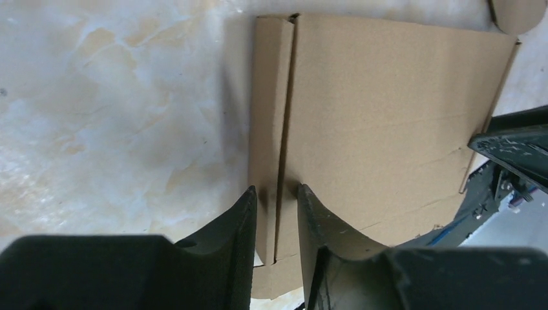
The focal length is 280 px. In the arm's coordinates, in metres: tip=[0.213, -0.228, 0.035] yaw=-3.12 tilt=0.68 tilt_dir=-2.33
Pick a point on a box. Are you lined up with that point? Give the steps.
Box: at (377, 88)
Where the gripper would land if lowered straight down: (278, 191)
Gap right in the picture ≈ 0.058 m
Gap up in the picture ≈ 0.050 m
Picture right, in the arm's axes = (cos(yaw), sin(yaw)) = (cos(-3.12), sin(-3.12)) = (-1.000, -0.022)
Picture up, in the arm's axes = (-sin(yaw), cos(yaw)) = (0.022, -1.000)
Move = gap right × picture right + gap up × picture up = 0.058 × (-1.000, -0.022) + 0.050 × (0.022, -1.000) = (-0.057, -0.051) m
Goal = tip + move = (0.213, -0.228) + (-0.057, -0.051) = (0.156, -0.279) m
Distance to move = √((-0.057)² + (-0.051)²) = 0.076 m
Lined up (within 0.02 m)? 0.076 ≥ 0.02, so no
